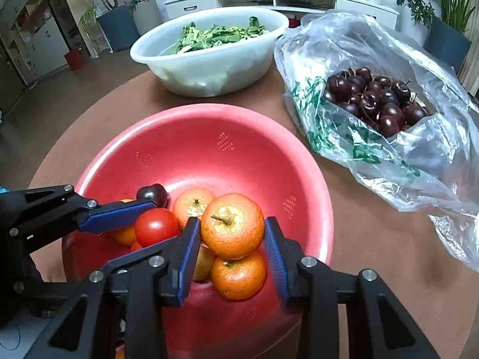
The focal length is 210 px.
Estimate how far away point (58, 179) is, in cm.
23.4
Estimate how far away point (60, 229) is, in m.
0.10
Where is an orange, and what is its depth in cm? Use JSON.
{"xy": [233, 221], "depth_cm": 11.0}
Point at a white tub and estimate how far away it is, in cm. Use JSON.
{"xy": [226, 68], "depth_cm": 21.9}
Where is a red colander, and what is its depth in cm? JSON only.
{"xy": [220, 148], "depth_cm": 18.2}
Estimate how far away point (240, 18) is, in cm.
30.2
